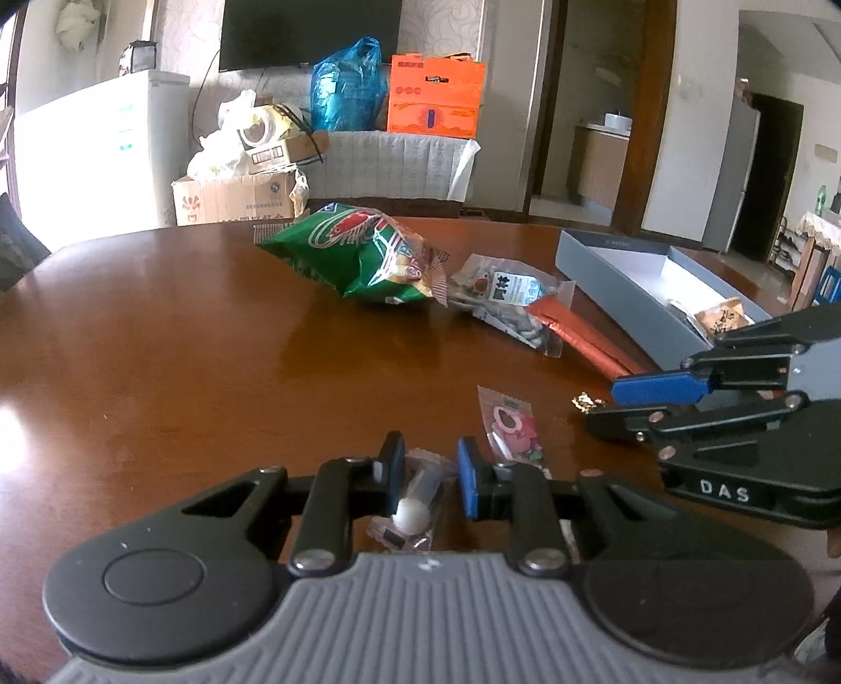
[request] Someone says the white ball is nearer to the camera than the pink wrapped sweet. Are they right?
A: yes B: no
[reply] A
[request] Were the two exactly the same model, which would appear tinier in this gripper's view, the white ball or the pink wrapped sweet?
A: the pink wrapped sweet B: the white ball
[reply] A
